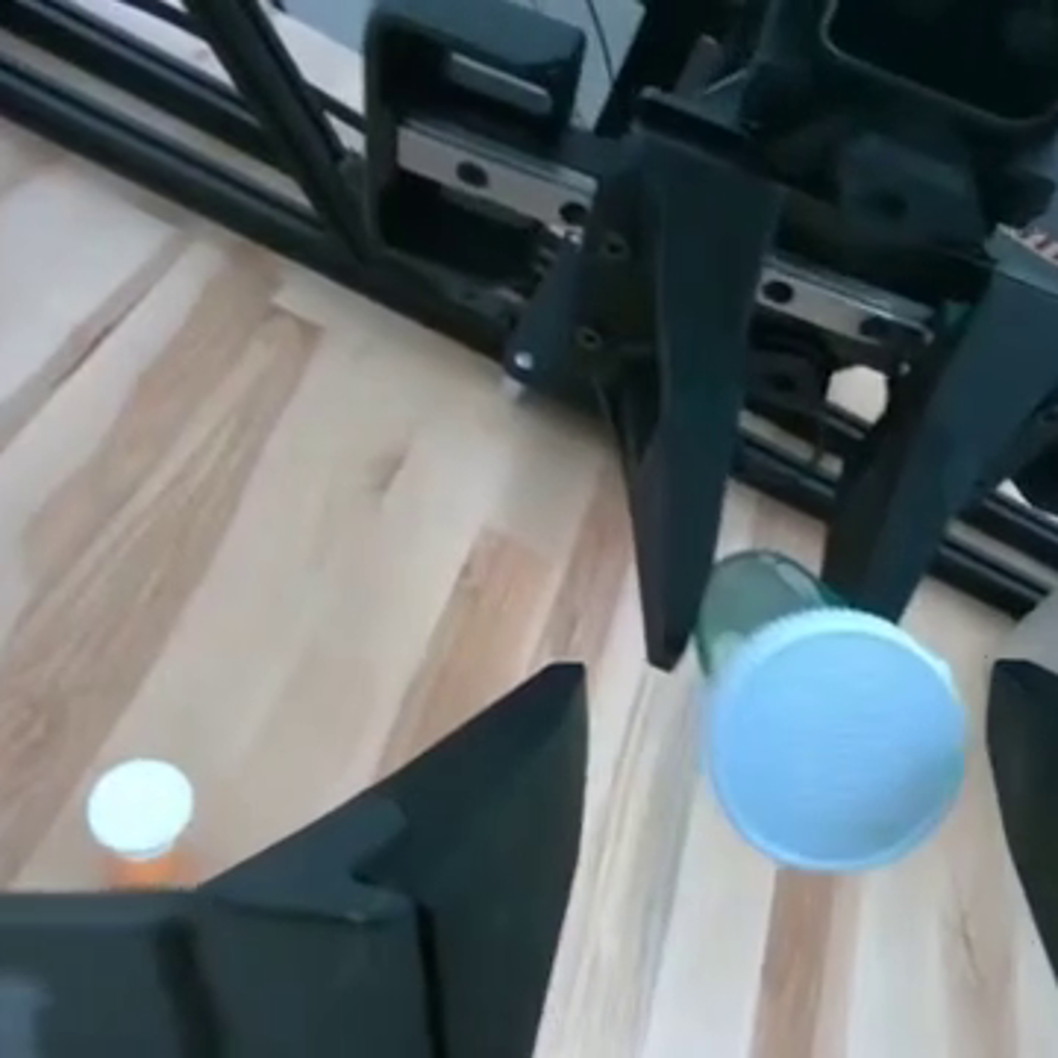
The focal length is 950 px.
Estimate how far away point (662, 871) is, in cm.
39.1
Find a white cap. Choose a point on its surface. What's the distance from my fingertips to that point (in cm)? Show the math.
Where the fingertips would meet: at (755, 696), depth ≈ 10.9 cm
White cap: at (839, 724), depth ≈ 9.4 cm
Forward = object depth − fingertip depth = 9.4 − 10.9 = -1.5 cm
Right of the fingertips ≈ 0.7 cm
Down from the fingertips ≈ 0.0 cm
Distance = √(forward² + right² + down²) = √((-1.5)² + 0.7² + 0.0²) = 1.7 cm
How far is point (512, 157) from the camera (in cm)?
17.3
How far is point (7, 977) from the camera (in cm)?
3.7
